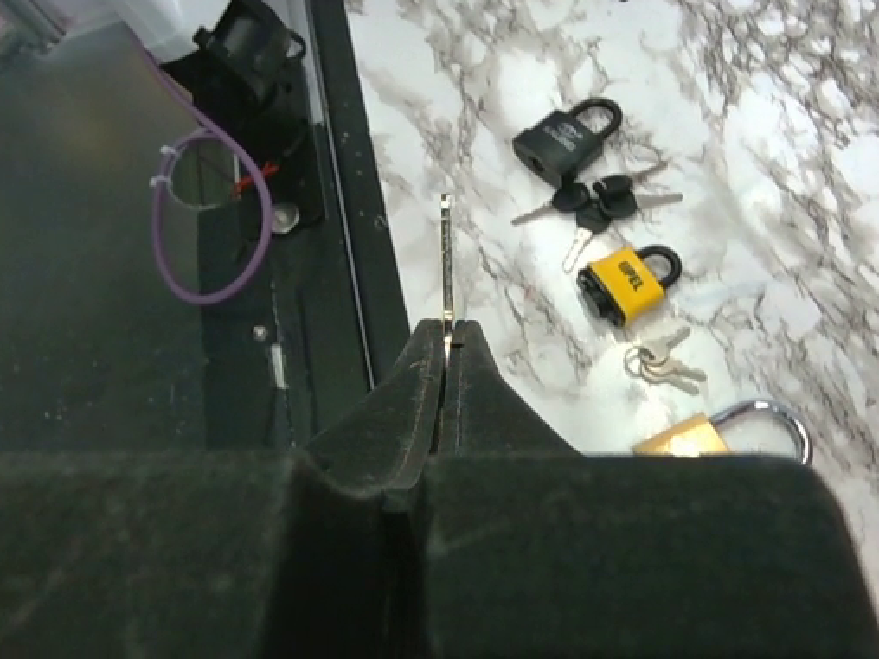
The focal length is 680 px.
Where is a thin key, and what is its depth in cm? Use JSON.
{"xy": [592, 222], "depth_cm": 51.3}
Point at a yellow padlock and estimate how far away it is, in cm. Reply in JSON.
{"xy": [620, 287], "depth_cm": 45.7}
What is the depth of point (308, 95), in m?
0.641
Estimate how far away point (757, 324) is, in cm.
45.7
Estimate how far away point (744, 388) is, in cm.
43.8
